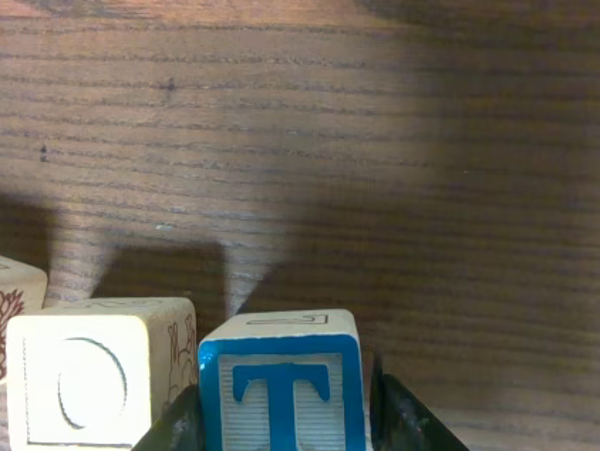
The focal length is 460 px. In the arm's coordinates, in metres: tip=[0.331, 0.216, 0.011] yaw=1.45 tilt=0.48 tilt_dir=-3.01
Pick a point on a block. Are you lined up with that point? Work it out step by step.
Block: pixel (280, 357)
Spot straight below the gripper: (280, 423)
Error right in the image: about 0.002 m
Error up in the image: about 0.016 m
Image right, in the arm's axes = (cos(yaw), sin(yaw)) = (cos(1.45), sin(1.45)) = (0.121, 0.993)
Image up, in the arm's axes = (-sin(yaw), cos(yaw)) = (-0.993, 0.121)
Move = error right * image right + error up * image up = 0.002 * (0.121, 0.993) + 0.016 * (-0.993, 0.121) = (-0.016, 0.004) m
Target = tip + move = (0.331, 0.216) + (-0.016, 0.004) = (0.315, 0.220) m
Distance to move = sqrt((-0.016)^2 + 0.004^2) = 0.016 m
Lined up (within 0.02 m)? 0.016 < 0.02, so yes
